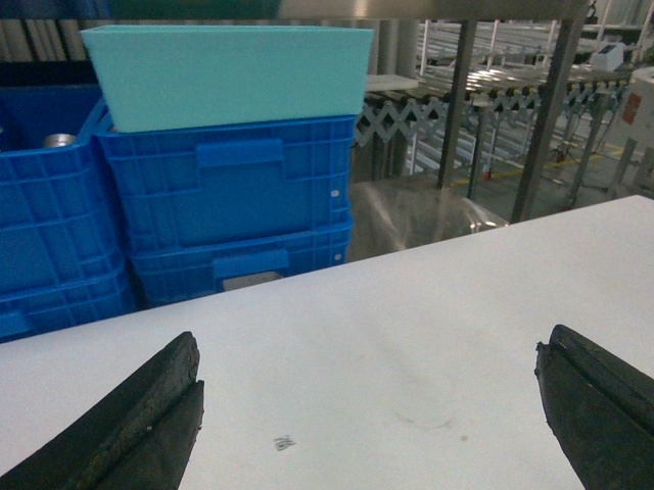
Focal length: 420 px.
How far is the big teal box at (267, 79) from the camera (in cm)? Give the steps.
True size ≈ 29.6 cm
Edges: (99, 79), (365, 79)
Size in the image = 365 − 99 = 266 px
Depth = focal length × true size / size in the image = 420 × 29.6 / 266 = 46.7 cm
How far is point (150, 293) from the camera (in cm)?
55.6
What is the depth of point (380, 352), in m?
0.454
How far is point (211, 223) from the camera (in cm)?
53.8
